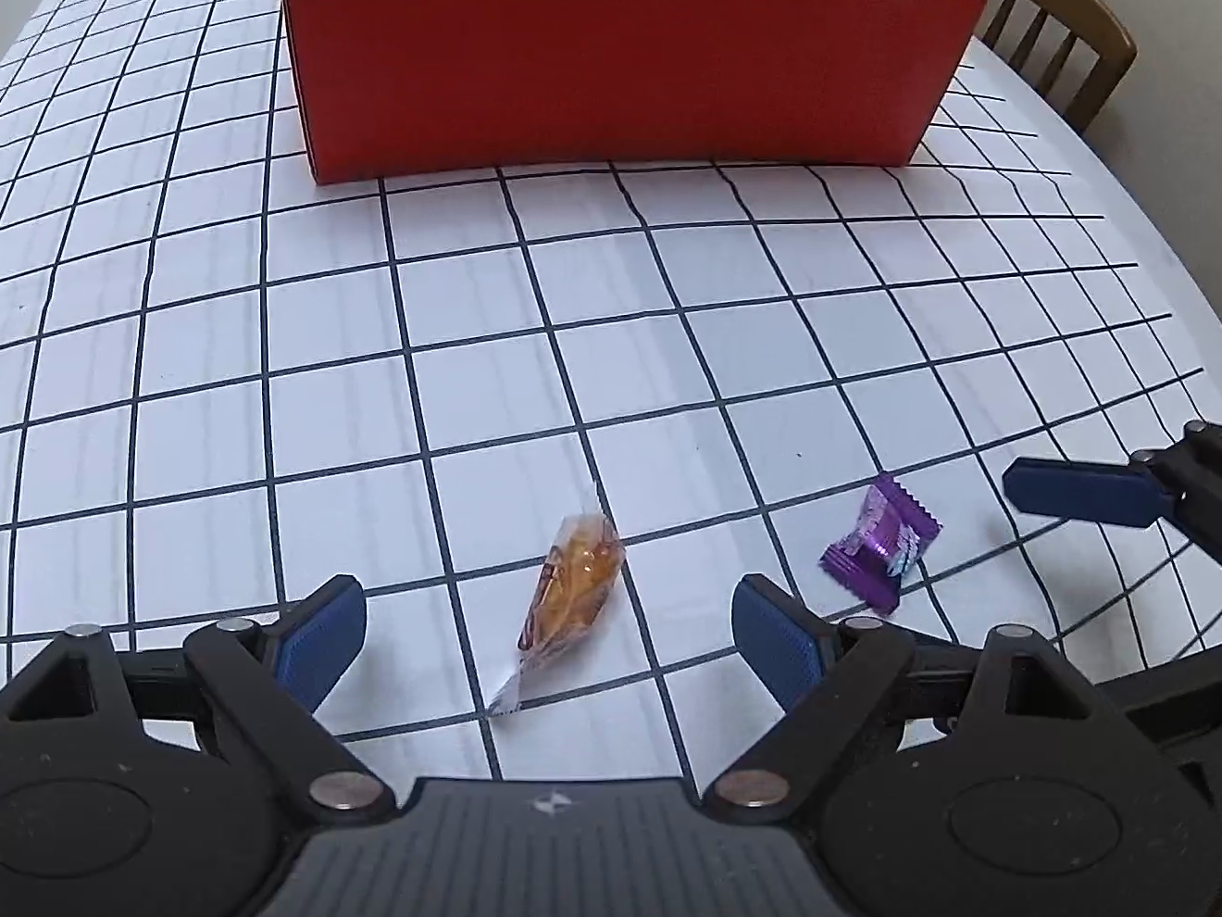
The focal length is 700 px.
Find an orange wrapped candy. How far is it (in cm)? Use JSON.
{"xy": [572, 577], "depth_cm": 16.9}
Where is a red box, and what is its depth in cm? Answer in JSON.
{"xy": [614, 54], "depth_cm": 22.7}
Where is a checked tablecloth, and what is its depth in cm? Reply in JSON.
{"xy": [142, 359], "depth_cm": 21.0}
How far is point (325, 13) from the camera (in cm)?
19.1
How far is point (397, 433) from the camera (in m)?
0.205
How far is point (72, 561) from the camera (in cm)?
17.2
